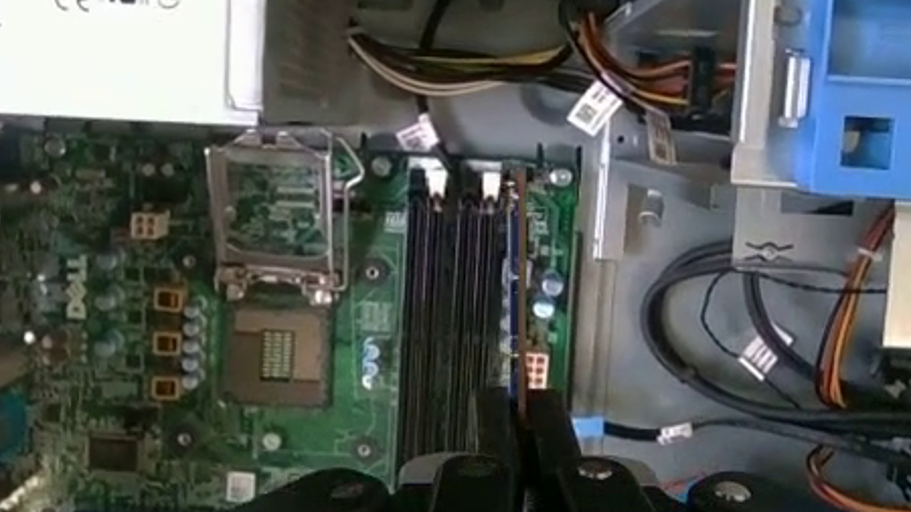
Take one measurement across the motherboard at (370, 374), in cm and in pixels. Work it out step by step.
Real size ≈ 22.4 cm
Edge pixels: (27, 374), (567, 374)
Size in pixels = 567 − 27 = 540 px
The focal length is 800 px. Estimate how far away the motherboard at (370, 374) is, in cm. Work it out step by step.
Depth = focal length × real size ÷ size in pixels = 800 × 22.4 ÷ 540 = 33.2 cm
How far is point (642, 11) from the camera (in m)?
0.22
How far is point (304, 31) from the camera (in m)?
0.22
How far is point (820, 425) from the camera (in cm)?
31.4
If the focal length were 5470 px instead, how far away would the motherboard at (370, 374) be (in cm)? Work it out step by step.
Depth = focal length × real size ÷ size in pixels = 5470 × 22.4 ÷ 540 = 226.9 cm
